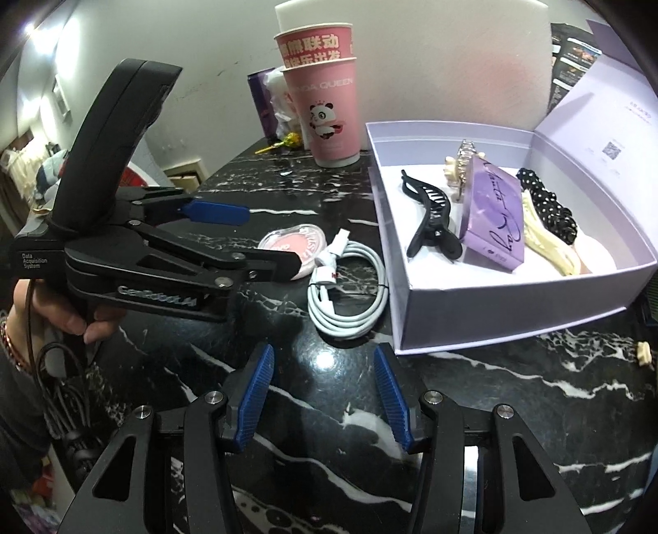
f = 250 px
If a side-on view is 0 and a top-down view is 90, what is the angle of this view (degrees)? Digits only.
46
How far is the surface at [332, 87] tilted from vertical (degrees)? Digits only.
4
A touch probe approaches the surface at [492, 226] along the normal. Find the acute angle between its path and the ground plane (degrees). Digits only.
67
